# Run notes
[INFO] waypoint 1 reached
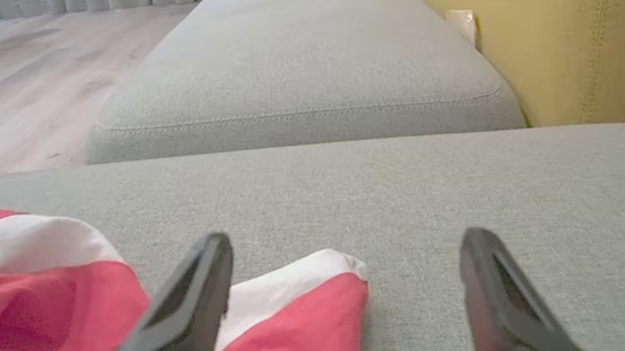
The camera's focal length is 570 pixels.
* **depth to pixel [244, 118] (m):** 0.684
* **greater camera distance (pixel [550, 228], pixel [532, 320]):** pixel [550, 228]
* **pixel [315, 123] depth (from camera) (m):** 0.678
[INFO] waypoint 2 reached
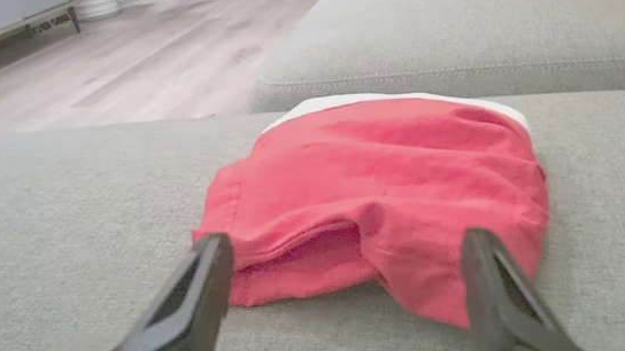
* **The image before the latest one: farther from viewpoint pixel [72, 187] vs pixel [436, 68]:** pixel [436, 68]
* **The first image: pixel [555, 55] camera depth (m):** 0.658
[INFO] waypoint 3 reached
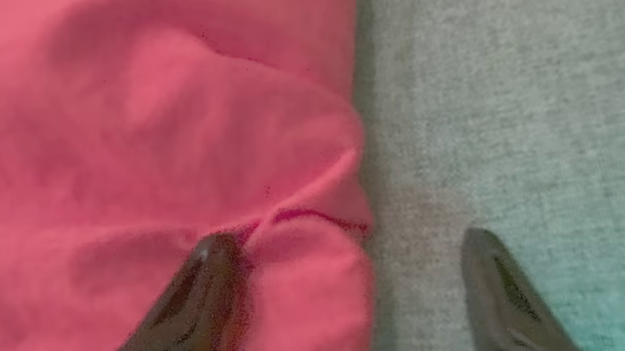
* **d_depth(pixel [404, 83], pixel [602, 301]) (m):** 0.030
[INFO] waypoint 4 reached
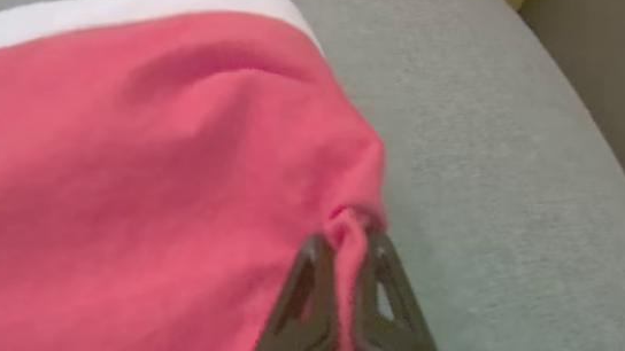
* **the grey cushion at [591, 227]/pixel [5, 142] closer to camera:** pixel [5, 142]
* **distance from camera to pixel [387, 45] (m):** 0.248
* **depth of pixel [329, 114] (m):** 0.167
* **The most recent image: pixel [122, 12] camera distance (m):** 0.225
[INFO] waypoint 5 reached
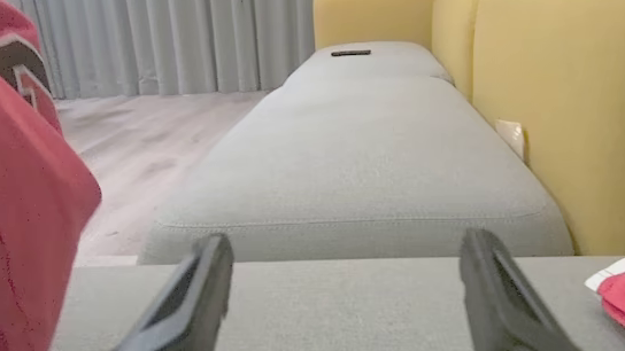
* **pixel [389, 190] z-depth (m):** 0.737
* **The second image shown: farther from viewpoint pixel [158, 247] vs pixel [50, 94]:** pixel [50, 94]
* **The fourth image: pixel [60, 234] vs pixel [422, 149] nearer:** pixel [60, 234]
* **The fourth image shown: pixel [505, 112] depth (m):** 0.236
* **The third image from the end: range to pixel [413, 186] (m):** 0.110
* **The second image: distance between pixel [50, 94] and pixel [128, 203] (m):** 2.007
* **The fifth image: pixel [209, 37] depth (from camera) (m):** 3.998
